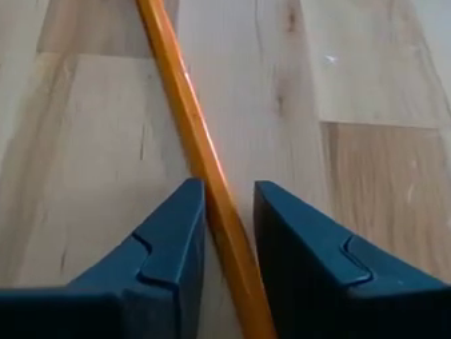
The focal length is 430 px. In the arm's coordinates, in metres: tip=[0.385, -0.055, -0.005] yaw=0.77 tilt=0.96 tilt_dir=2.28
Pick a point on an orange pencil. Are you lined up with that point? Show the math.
Orange pencil: at (184, 111)
Where the gripper would land if lowered straight down: (235, 196)
Gap right in the picture ~ -0.013 m
Gap up in the picture ~ 0.024 m
Picture right, in the arm's axes = (cos(yaw), sin(yaw)) = (cos(0.77), sin(0.77)) = (0.718, 0.696)
Picture up, in the arm's axes = (-sin(yaw), cos(yaw)) = (-0.696, 0.718)
Move = gap right * picture right + gap up * picture up = -0.013 * (0.718, 0.696) + 0.024 * (-0.696, 0.718) = (-0.026, 0.008) m
Target = tip + move = (0.385, -0.055) + (-0.026, 0.008) = (0.359, -0.047) m
Length of the move = sqrt((-0.026)**2 + 0.008**2) = 0.027 m
Lined up (within 0.02 m)? 0.027 >= 0.02, so no
